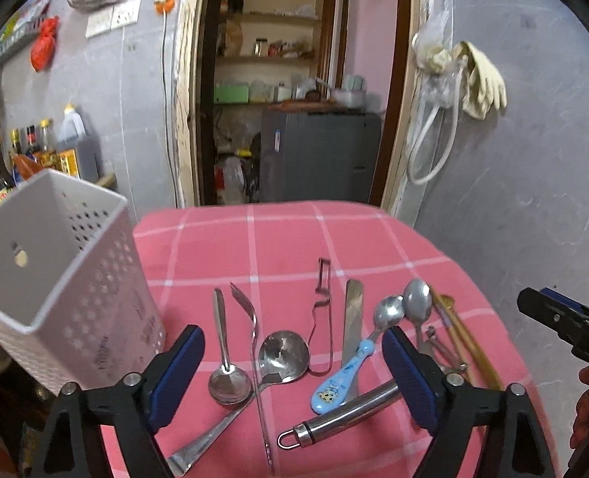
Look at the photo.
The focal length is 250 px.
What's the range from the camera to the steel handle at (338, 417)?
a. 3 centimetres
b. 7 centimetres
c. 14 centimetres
c.
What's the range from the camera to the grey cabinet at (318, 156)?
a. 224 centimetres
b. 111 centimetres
b.
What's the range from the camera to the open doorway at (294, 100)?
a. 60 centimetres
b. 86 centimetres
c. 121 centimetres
c.
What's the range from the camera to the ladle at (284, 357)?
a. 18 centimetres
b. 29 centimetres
a.
